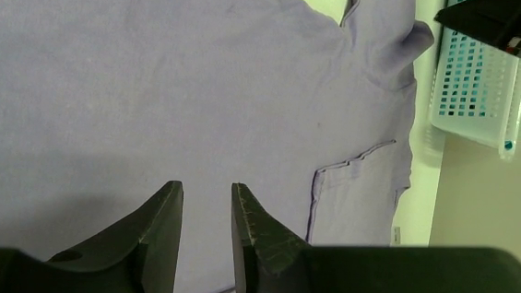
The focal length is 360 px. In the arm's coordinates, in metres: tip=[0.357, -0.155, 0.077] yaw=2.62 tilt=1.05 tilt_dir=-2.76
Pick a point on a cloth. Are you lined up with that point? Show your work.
Cloth: at (113, 61)
Spot straight below the gripper: (119, 169)
Error right in the image ≈ -0.002 m
Error up in the image ≈ 0.057 m
Image right, in the arm's axes = (cos(yaw), sin(yaw)) = (cos(2.62), sin(2.62)) = (-0.867, 0.498)
Image up, in the arm's axes = (-sin(yaw), cos(yaw)) = (-0.498, -0.867)
Move = error right × image right + error up × image up = -0.002 × (-0.867, 0.498) + 0.057 × (-0.498, -0.867) = (-0.027, -0.050) m
Goal = tip + move = (0.357, -0.155) + (-0.027, -0.050) = (0.330, -0.205) m
Distance to move = √((-0.027)² + (-0.050)²) = 0.057 m
Lined up (within 0.02 m)? 0.057 ≥ 0.02, so no
